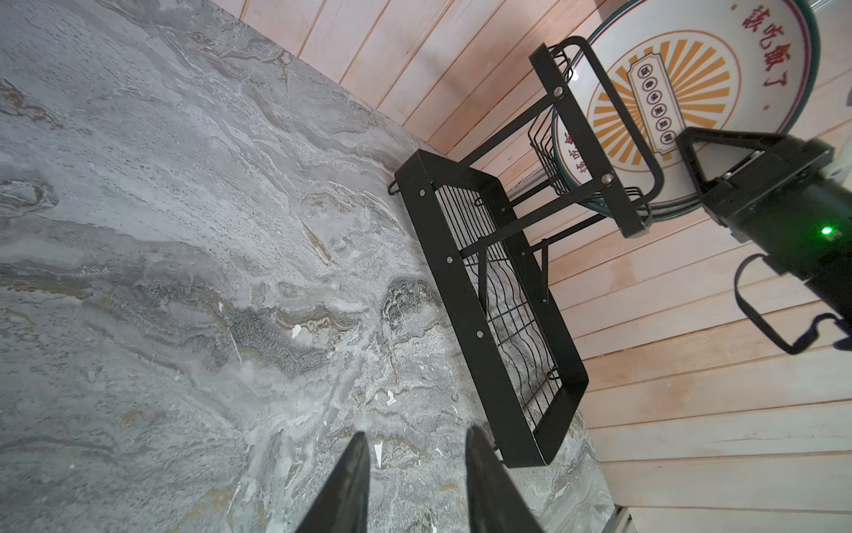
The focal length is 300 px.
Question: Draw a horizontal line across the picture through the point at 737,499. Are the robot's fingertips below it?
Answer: no

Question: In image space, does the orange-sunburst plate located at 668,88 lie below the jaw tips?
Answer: no

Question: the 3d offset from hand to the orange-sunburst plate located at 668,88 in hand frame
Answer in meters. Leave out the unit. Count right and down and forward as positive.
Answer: [0.260, -0.111, 0.287]

